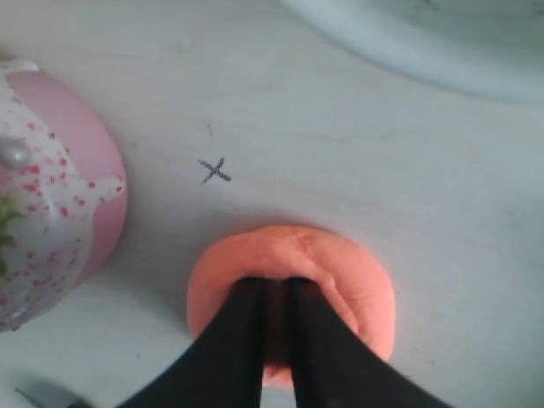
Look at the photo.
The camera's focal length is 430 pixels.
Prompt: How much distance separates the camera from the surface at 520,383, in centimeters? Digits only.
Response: 12.3

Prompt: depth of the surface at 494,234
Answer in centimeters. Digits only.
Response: 11.3

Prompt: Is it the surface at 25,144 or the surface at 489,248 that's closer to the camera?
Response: surface at 25,144

